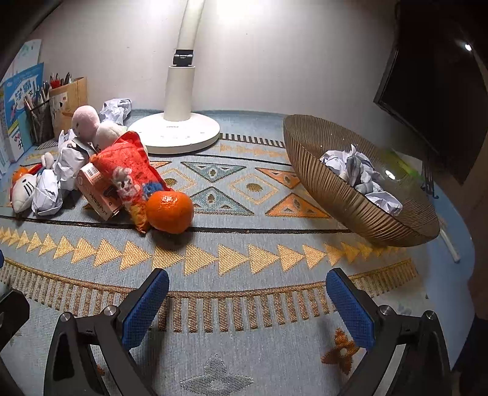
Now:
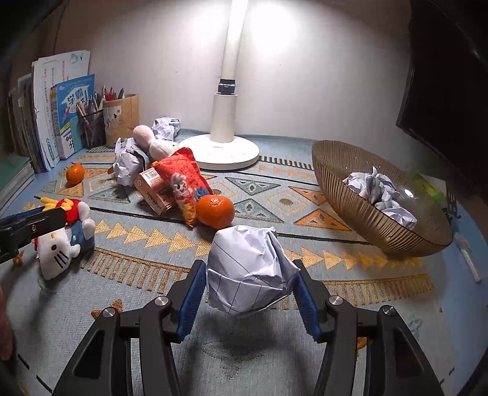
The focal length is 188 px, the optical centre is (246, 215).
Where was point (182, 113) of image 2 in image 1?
[134, 92]
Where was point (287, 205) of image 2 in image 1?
[255, 191]
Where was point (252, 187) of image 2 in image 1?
[212, 172]
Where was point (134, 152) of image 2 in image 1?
[77, 147]
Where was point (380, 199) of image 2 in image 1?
[360, 181]
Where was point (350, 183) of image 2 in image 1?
[327, 163]
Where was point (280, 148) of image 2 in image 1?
[243, 123]
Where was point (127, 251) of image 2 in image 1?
[77, 274]
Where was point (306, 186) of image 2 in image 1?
[275, 166]
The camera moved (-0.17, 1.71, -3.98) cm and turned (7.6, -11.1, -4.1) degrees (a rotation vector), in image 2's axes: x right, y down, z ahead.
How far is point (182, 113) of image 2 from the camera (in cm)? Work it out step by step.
Match in image 1: (134, 92)
Lens distortion: too large to triangulate
Depth ≈ 38.4 cm
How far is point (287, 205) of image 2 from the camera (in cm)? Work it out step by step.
Match in image 1: (255, 191)
Lens distortion: small
Without the rotation = (255, 191) rotated by (-7.6, 11.1, 4.1) degrees = (293, 218)
Shift in y = 218 - 205 = 13 px
Pixels from centre = 218 - 215 = 3 px
Depth = (focal length · move down - pixels from centre · move ahead) / shift = (188 · 1.71 - 3 · (-3.98)) / 13 = (321.48 - (-11.94)) / 13 = 333.42 / 13 = 25.6 cm
